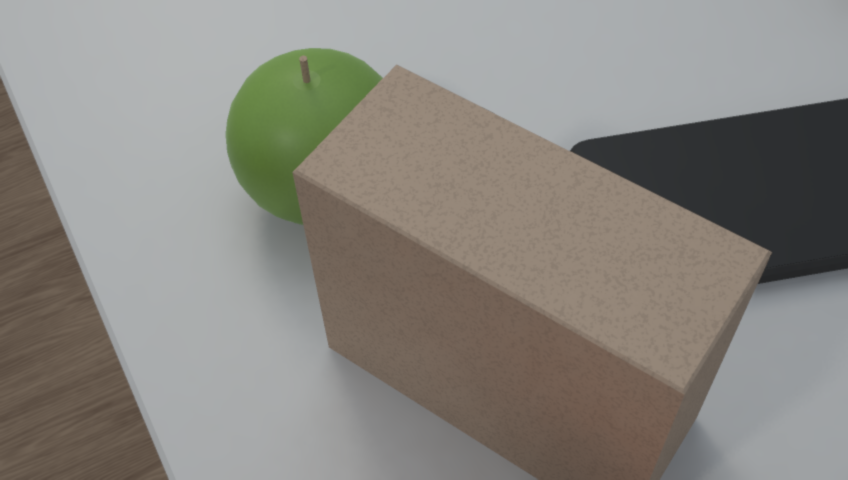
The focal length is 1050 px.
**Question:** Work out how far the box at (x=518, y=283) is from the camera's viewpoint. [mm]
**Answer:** 250 mm.

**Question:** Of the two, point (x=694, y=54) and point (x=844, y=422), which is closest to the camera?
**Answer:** Point (x=844, y=422).

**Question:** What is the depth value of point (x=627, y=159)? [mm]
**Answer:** 383 mm.

